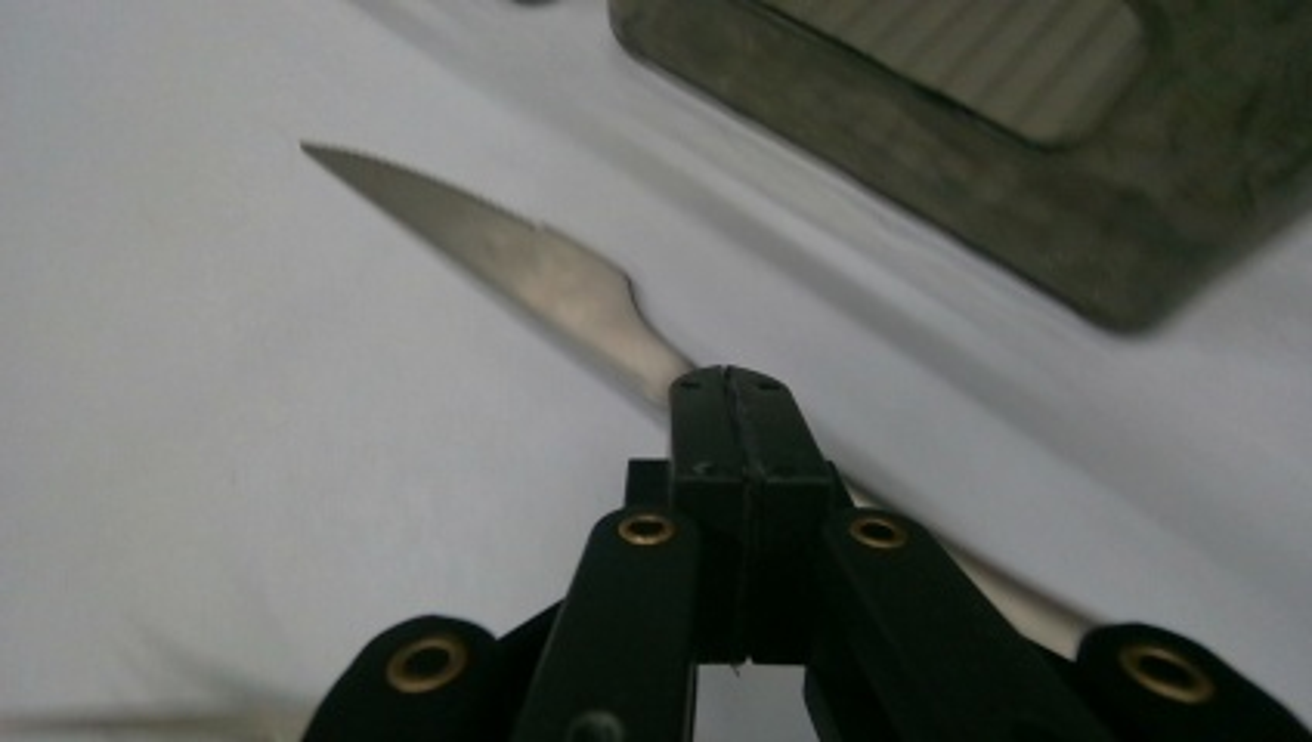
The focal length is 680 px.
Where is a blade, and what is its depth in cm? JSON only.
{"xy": [558, 279], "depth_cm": 14.9}
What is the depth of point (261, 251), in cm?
15.8
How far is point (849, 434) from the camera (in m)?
0.132
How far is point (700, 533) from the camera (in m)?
0.075
